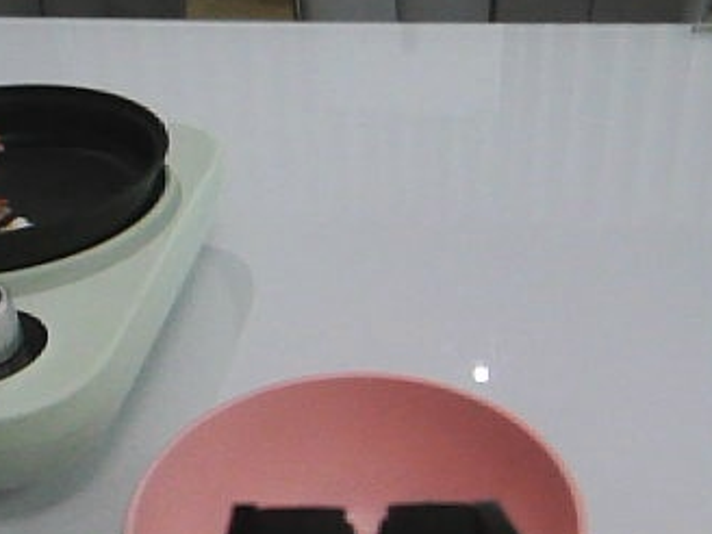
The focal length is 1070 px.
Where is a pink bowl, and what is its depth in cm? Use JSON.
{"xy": [361, 441], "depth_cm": 38.0}
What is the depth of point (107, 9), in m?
1.402
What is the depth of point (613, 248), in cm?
56.6
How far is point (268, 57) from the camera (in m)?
0.822
